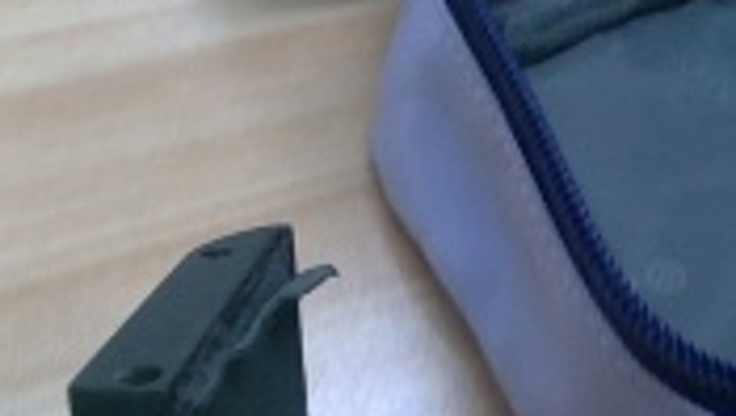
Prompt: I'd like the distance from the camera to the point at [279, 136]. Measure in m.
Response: roughly 0.165 m

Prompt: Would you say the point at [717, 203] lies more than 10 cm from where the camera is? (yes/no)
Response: yes

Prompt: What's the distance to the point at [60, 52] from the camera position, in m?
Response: roughly 0.170 m

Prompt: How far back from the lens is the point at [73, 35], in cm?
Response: roughly 17.2 cm

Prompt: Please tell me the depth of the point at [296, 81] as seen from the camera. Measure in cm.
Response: roughly 17.1 cm

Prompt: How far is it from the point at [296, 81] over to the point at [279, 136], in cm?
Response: roughly 1.2 cm

